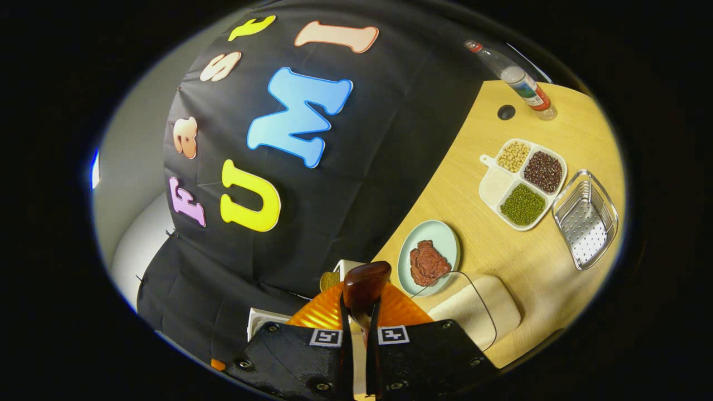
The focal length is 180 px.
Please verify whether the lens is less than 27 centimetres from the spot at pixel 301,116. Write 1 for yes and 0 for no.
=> 0
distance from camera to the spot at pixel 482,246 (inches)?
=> about 10.5 inches
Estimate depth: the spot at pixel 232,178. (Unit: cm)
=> about 58.9 centimetres
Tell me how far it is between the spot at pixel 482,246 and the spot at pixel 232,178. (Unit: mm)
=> about 833 millimetres
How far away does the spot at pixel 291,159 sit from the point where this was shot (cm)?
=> about 56.0 centimetres
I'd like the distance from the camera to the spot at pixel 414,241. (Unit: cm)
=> about 45.9 centimetres
